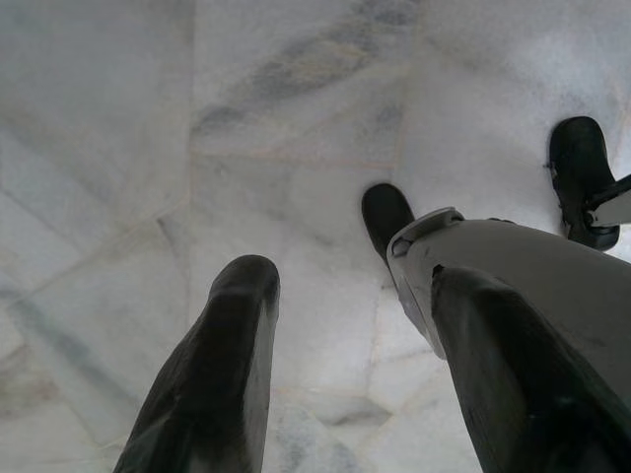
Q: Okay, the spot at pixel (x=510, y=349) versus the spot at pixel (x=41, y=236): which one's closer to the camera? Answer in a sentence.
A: Out of the spot at pixel (x=510, y=349) and the spot at pixel (x=41, y=236), closest to the camera is the spot at pixel (x=510, y=349).
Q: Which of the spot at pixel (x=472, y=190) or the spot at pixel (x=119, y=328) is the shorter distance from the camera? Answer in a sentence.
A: In this photo, of the spot at pixel (x=472, y=190) and the spot at pixel (x=119, y=328), the one closer to the camera is the spot at pixel (x=472, y=190).
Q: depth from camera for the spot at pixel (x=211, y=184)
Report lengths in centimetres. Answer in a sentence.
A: The range from the camera to the spot at pixel (x=211, y=184) is 64.2 cm.
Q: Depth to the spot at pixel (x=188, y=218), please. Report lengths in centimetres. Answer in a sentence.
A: The estimated depth of the spot at pixel (x=188, y=218) from the camera is 65.6 cm.
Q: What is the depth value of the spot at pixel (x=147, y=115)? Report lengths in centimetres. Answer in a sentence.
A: The picture puts the spot at pixel (x=147, y=115) at a depth of 63.2 cm.
